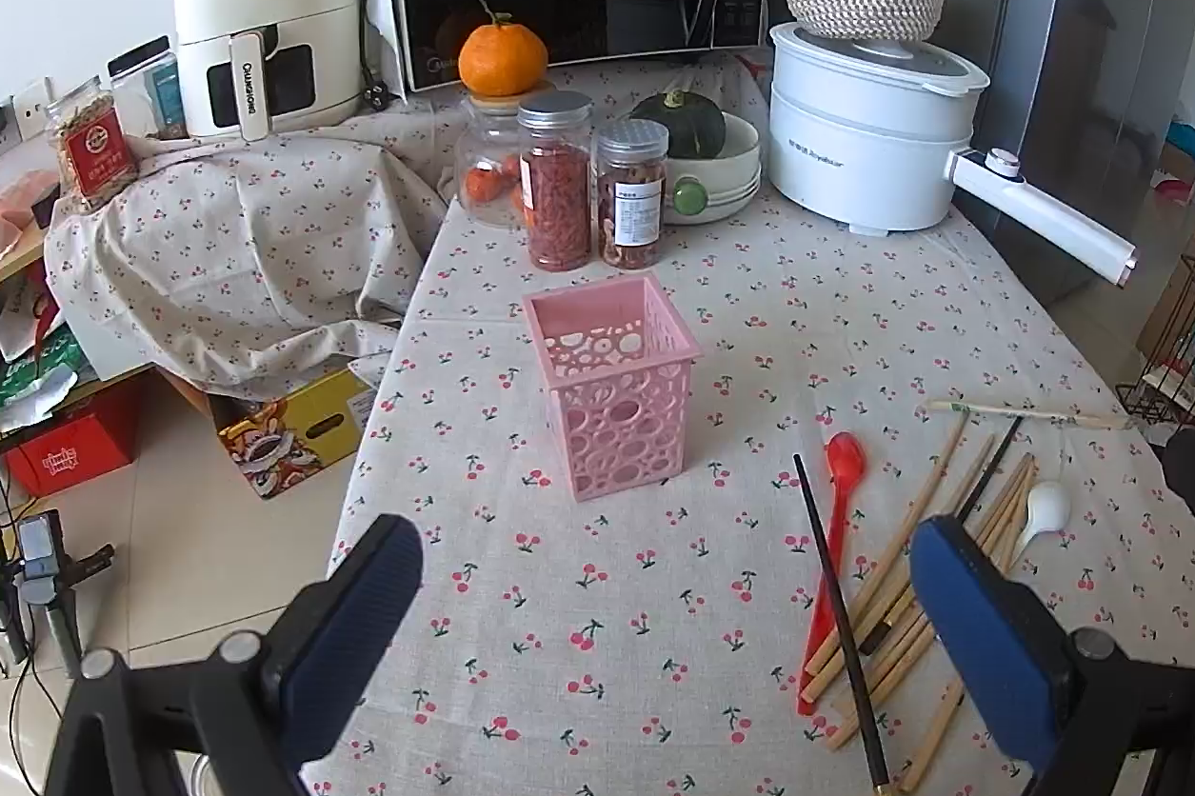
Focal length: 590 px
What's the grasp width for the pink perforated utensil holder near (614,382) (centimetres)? 7.2 centimetres
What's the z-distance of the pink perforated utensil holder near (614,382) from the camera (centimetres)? 28.0 centimetres
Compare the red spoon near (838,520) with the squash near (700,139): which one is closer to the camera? the red spoon
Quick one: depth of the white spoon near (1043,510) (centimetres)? 30.9 centimetres
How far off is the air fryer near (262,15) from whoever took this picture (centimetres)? 42.9 centimetres
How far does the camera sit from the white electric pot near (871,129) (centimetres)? 48.8 centimetres
